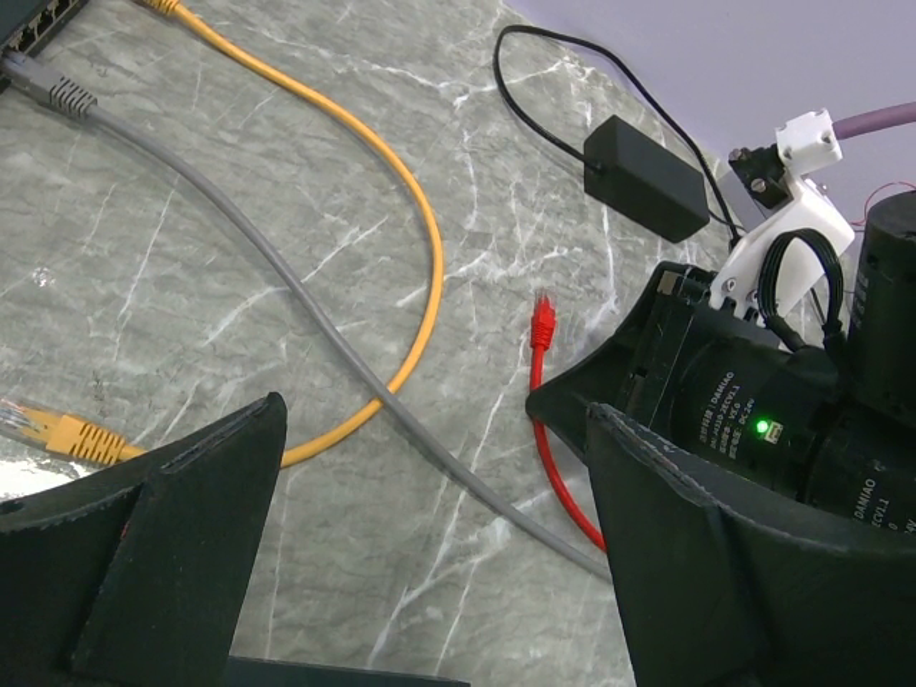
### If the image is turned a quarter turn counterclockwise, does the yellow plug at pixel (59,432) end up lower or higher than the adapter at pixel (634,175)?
lower

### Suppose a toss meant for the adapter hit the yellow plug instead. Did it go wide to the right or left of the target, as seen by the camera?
left

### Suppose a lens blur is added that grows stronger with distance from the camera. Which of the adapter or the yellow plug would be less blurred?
the yellow plug

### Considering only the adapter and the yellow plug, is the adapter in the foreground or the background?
the background

